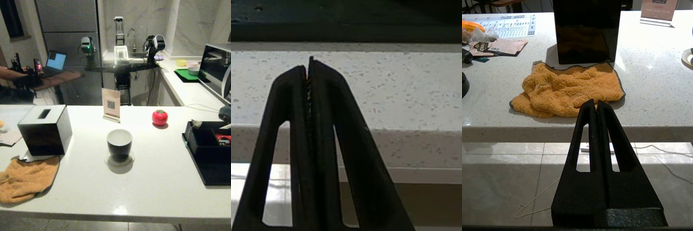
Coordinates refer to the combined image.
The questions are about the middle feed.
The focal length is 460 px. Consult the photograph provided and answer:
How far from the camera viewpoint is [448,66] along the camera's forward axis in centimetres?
37.1

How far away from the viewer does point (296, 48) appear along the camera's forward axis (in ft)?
1.205

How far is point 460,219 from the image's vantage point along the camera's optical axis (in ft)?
2.601

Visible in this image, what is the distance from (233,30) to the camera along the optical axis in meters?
0.358

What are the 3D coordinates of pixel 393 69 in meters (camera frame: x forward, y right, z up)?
(0.360, 0.034, 0.035)

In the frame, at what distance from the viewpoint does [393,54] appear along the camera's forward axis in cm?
37.3

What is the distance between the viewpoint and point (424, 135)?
1.055 ft

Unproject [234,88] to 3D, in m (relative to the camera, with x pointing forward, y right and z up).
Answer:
(0.325, -0.081, 0.020)

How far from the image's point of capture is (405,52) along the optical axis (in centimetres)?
37.8

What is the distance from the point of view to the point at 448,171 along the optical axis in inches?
13.64

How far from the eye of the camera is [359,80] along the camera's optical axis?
0.347 metres

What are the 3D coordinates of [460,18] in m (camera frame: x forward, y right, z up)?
(0.413, 0.095, 0.083)
